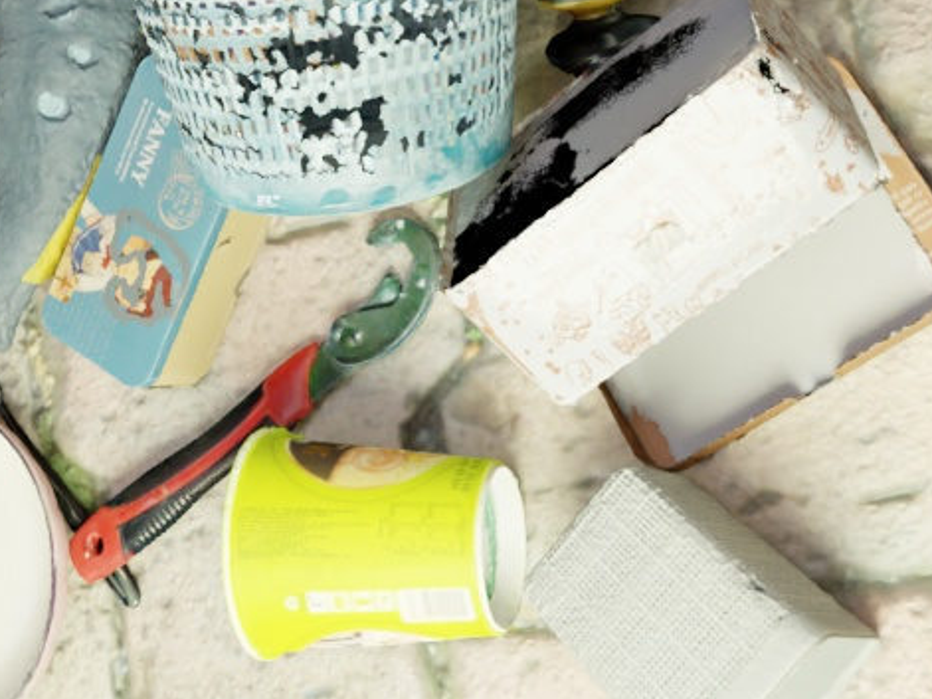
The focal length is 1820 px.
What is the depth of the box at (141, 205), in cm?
98.0
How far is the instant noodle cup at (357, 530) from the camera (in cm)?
86.7
